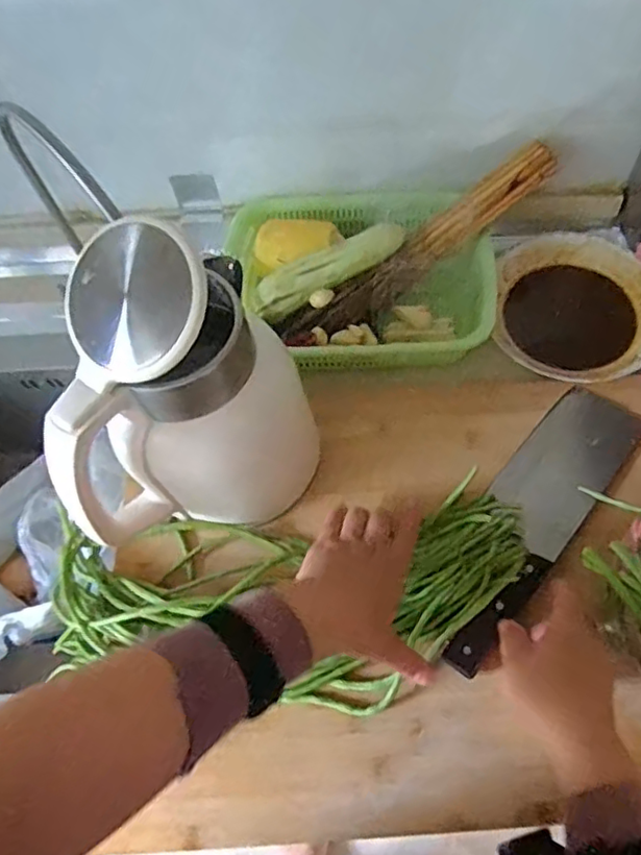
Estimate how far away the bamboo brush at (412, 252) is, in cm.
66.4
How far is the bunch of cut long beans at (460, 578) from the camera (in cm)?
53.5
